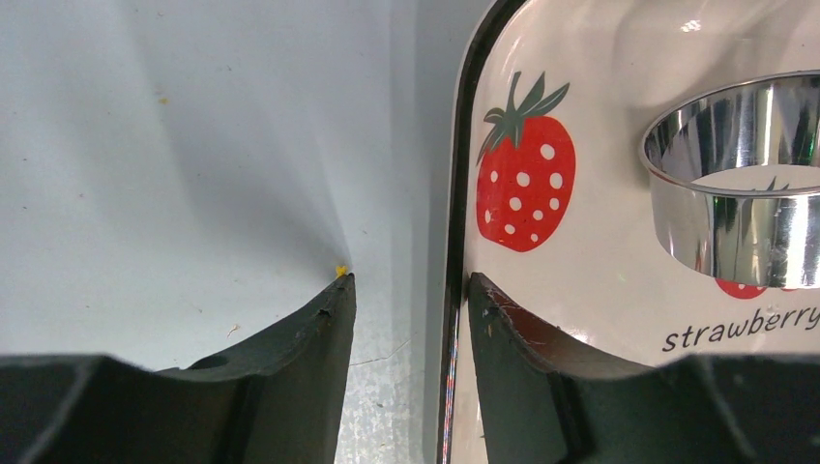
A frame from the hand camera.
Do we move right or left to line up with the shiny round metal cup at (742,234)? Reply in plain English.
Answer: Right, judging by the image.
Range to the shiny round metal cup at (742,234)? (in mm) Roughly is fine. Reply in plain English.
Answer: Approximately 124 millimeters.
